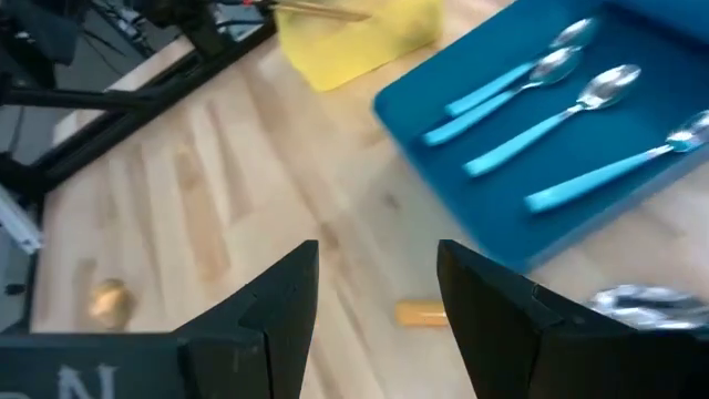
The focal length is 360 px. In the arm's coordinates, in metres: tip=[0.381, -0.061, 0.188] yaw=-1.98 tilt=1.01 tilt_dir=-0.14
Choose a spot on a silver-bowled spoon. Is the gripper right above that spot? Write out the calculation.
Silver-bowled spoon: at (557, 64)
Going straight down, the gripper lands at: (472, 360)
Offset right in the image: about 0.120 m
Offset up in the image: about 0.234 m
Image right, in the arm's axes = (cos(yaw), sin(yaw)) = (cos(-1.98), sin(-1.98)) = (-0.398, -0.917)
Image up, in the arm's axes = (-sin(yaw), cos(yaw)) = (0.917, -0.398)
Move = offset right * image right + offset up * image up = 0.120 * (-0.398, -0.917) + 0.234 * (0.917, -0.398) = (0.167, -0.203) m
Target = tip + move = (0.381, -0.061) + (0.167, -0.203) = (0.548, -0.264) m
Distance to move = sqrt(0.167^2 + (-0.203)^2) = 0.263 m
Lined up (within 0.02 m)? 0.263 >= 0.02, so no
